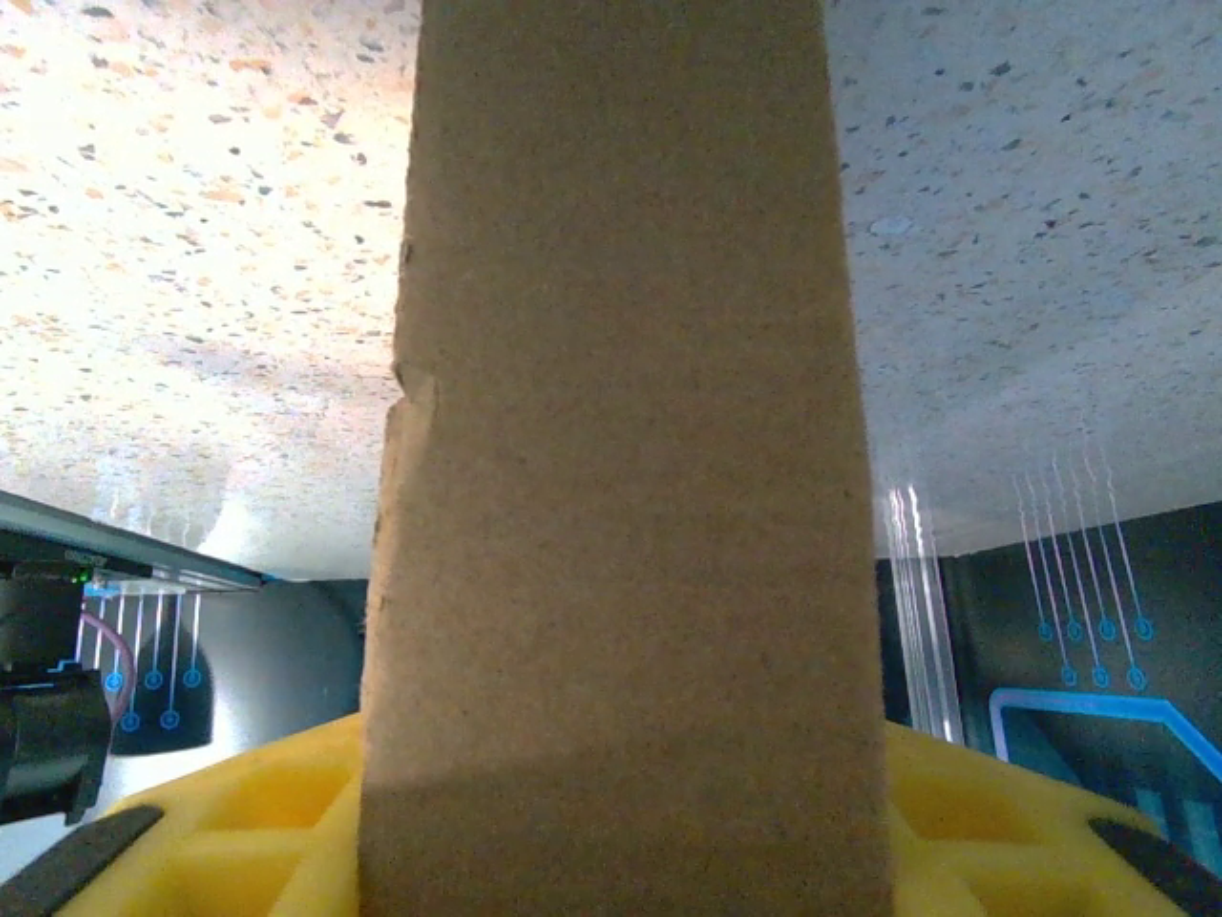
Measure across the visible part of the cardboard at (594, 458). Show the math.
Physical size ≈ 3.8 cm
Edge pixels: (384, 458), (867, 458)
Size in pixels = 867 − 384 = 483 px
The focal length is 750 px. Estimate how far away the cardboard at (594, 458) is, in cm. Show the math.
Depth = focal length × physical size / size in pixels = 750 × 3.8 / 483 = 5.9 cm
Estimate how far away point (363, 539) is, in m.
0.49
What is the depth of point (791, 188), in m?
0.06
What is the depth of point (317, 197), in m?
0.12
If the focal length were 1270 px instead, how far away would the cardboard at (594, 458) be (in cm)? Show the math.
Depth = focal length × physical size / size in pixels = 1270 × 3.8 / 483 = 10.0 cm
